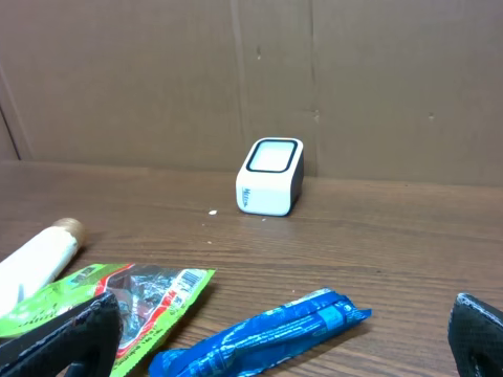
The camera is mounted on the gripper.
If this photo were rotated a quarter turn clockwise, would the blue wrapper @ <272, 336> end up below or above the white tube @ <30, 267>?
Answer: below
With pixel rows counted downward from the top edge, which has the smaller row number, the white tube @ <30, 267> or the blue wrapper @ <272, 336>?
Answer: the white tube
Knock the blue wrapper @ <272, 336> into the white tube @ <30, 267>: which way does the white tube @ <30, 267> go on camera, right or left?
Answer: left
